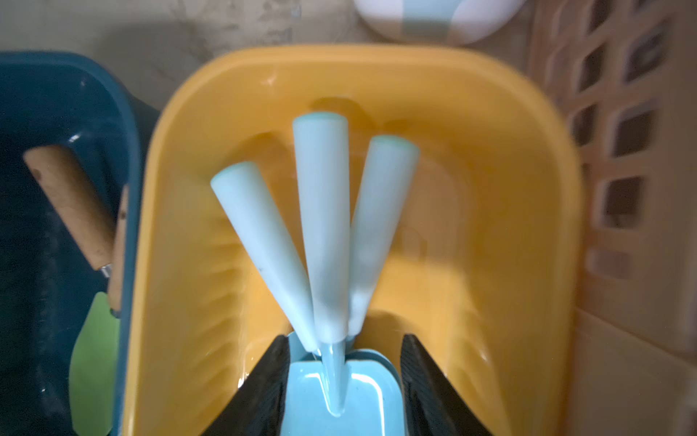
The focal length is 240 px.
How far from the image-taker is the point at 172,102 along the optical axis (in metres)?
0.105

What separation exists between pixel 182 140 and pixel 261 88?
43 millimetres

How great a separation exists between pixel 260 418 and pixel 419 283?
0.109 meters

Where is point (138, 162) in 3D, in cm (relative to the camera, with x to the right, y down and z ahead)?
(-9.3, -2.2, 11.0)

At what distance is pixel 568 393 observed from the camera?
76 mm

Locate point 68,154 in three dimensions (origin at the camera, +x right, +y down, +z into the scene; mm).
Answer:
(-186, -39, 164)

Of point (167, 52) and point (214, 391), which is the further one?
point (167, 52)

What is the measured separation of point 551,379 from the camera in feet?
0.257

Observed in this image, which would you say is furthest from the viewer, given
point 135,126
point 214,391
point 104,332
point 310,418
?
point 104,332

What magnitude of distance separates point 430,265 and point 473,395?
0.063 m

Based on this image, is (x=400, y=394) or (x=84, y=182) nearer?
(x=400, y=394)

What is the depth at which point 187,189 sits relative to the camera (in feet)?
0.407

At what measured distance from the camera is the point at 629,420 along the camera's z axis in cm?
5.9

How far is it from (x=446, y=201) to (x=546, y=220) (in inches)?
2.39

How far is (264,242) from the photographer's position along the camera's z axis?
0.401ft

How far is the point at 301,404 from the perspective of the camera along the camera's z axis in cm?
13.2

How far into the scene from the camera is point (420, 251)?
0.149 m

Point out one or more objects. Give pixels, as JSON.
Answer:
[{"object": "yellow storage box", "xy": [491, 188]}]
